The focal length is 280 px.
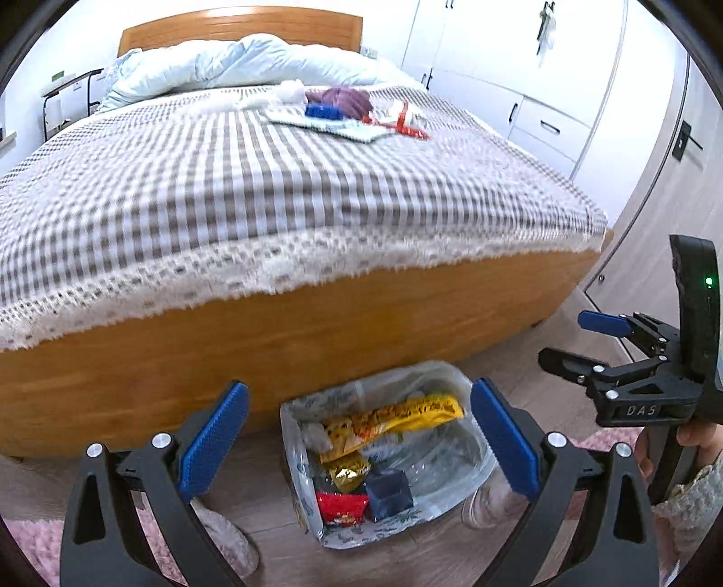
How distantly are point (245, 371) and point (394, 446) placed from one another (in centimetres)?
29.0

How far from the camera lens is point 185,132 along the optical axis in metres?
0.200

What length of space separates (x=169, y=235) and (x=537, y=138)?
60.56 inches

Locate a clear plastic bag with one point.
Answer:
(470, 465)

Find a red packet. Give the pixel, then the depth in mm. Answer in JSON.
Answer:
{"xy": [341, 508], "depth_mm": 288}

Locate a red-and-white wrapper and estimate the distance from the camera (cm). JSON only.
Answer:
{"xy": [400, 120], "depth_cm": 35.2}

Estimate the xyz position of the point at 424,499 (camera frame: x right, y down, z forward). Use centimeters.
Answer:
(9.1, 26.8, 30.7)

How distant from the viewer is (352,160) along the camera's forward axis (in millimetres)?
193

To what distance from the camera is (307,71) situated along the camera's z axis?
2.305ft

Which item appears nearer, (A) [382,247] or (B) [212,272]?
(B) [212,272]

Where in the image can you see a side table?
(73,84)

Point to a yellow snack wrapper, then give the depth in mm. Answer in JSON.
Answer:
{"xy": [398, 420], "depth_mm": 352}

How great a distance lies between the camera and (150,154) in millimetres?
164

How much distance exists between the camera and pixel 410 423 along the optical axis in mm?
350

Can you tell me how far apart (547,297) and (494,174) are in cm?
40.2

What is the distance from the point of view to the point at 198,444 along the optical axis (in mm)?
68

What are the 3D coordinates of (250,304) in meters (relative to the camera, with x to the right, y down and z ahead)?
(-0.075, 0.000, 0.183)

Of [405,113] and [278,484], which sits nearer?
[405,113]

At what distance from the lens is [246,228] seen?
15.7cm

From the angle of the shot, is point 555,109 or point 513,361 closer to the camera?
point 513,361

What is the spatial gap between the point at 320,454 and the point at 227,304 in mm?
289

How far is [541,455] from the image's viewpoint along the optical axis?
0.062 metres
